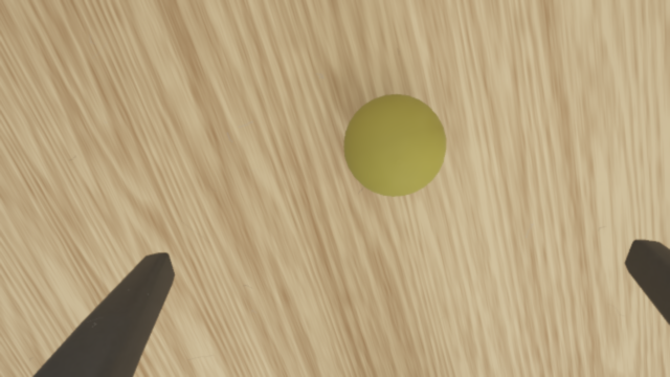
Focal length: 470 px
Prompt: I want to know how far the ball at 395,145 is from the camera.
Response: Approx. 17.8 centimeters

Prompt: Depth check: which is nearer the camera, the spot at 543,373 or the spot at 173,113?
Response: The spot at 173,113

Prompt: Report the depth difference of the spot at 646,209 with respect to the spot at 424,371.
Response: Approx. -4.2 centimeters

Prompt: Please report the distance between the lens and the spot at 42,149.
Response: Approx. 22.7 centimeters

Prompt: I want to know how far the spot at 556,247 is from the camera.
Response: Approx. 23.9 centimeters

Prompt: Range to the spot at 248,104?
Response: Approx. 21.6 centimeters

